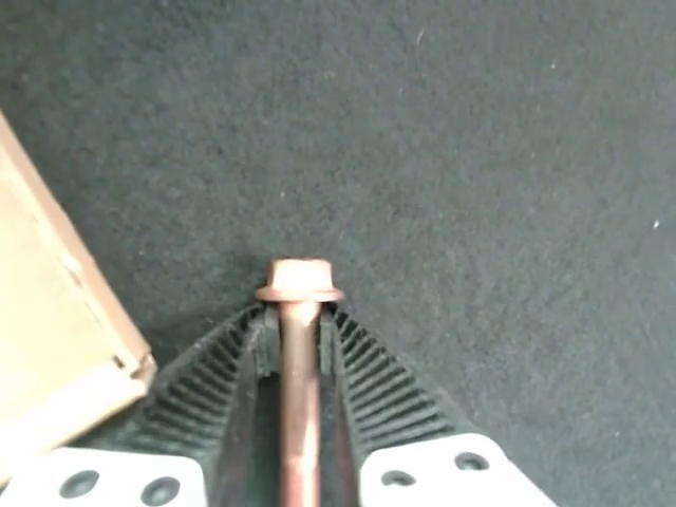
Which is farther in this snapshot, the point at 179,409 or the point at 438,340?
the point at 438,340

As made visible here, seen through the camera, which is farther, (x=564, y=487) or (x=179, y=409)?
(x=564, y=487)

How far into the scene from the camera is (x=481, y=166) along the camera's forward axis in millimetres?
150

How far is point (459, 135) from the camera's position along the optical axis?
0.15m

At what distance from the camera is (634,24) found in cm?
16.4

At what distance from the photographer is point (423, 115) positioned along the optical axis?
148mm

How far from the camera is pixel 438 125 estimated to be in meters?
0.15

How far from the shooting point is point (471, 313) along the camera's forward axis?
5.77 inches

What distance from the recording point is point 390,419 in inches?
3.41

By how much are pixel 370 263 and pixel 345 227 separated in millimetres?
13

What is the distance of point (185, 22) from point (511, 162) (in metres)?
0.11

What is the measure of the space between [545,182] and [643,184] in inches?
1.43

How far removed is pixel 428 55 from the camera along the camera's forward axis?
14.9 cm

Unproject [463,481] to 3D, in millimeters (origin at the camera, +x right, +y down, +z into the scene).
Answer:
(20, 36, 73)

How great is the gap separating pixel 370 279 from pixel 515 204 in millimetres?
53

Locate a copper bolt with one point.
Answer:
(299,283)

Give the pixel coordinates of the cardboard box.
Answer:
[64, 349]

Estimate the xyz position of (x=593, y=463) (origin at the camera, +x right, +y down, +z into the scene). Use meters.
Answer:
(0.082, 0.068, 0.150)
